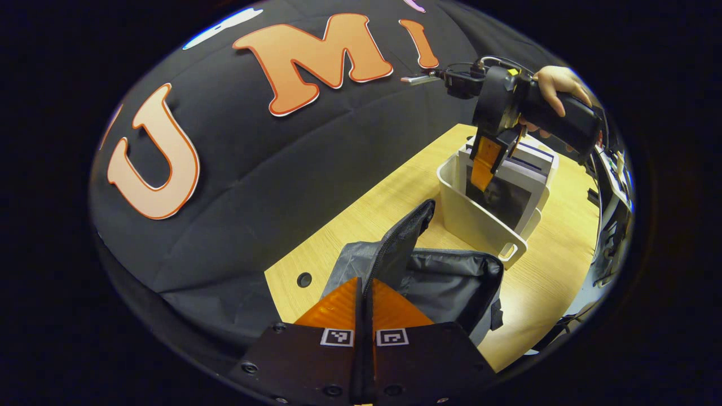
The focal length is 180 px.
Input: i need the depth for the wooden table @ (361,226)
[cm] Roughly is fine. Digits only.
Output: 56
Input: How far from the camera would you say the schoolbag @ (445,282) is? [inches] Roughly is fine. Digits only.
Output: 13
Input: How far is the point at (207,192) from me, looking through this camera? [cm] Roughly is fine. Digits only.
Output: 31
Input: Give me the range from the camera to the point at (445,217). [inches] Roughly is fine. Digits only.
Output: 16
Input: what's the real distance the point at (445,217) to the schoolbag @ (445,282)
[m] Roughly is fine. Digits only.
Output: 0.18
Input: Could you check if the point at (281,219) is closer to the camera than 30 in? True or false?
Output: True.
